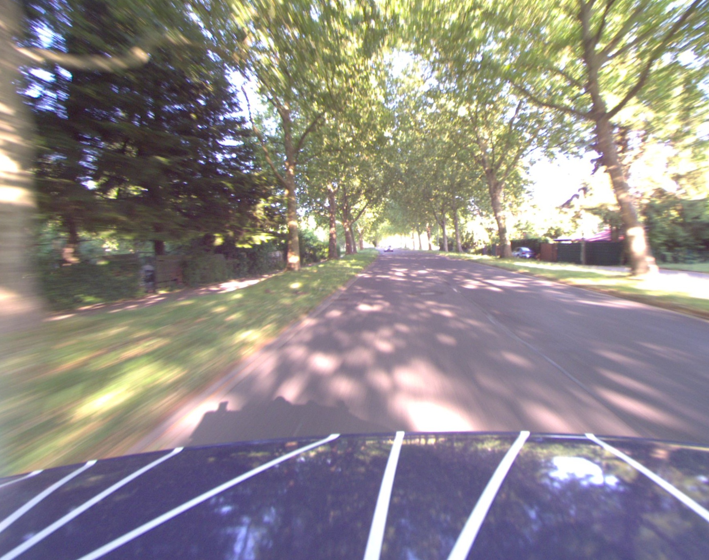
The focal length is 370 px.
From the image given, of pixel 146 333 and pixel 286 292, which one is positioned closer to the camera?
pixel 146 333

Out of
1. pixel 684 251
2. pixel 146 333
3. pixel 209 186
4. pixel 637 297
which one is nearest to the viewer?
pixel 146 333

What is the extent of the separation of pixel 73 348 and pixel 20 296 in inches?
46.3

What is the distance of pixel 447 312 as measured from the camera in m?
8.57

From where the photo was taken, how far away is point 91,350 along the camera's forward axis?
593 centimetres

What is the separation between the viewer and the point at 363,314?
358 inches

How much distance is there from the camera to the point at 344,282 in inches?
591

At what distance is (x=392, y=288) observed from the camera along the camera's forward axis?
44.7 ft

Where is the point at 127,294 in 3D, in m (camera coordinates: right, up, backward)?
(-9.06, -0.47, -16.46)

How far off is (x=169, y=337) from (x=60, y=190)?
935 cm

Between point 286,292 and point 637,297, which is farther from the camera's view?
point 286,292

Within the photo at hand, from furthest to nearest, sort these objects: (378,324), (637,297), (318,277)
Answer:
(318,277) → (637,297) → (378,324)

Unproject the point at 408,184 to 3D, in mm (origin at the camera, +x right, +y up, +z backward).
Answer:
(5809, 10035, -37500)

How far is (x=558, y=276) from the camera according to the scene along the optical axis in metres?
13.5

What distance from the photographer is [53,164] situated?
10.7m

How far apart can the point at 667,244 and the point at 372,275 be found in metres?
19.4

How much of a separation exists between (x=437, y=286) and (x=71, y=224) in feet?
42.1

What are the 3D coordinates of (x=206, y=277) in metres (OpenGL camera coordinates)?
(-8.18, 0.23, -22.18)

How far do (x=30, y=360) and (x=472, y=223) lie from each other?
5101 cm

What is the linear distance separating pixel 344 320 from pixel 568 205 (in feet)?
83.3

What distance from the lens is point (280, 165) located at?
115ft

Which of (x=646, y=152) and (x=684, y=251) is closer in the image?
(x=646, y=152)

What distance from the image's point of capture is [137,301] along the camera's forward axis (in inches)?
634
